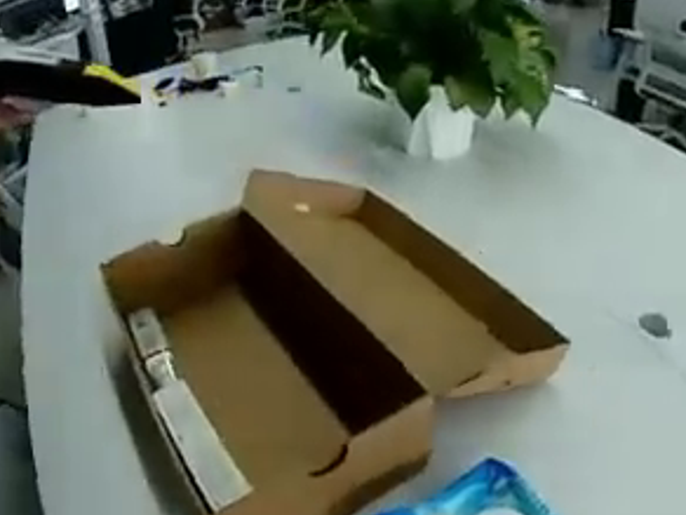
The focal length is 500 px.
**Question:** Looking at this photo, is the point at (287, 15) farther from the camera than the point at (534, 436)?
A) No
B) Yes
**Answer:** B

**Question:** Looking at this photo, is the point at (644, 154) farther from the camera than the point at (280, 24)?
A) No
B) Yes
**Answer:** A

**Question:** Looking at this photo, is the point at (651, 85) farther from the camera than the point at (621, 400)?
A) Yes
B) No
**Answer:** A

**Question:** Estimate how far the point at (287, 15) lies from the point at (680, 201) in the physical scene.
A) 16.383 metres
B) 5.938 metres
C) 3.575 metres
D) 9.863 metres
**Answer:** B

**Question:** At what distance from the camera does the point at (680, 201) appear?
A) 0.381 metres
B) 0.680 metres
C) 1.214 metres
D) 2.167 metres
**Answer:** B

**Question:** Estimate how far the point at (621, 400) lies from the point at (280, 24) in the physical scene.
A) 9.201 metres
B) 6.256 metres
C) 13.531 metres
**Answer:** B

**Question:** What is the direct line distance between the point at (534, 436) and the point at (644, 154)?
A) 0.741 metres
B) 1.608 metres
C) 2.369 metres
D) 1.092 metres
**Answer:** A

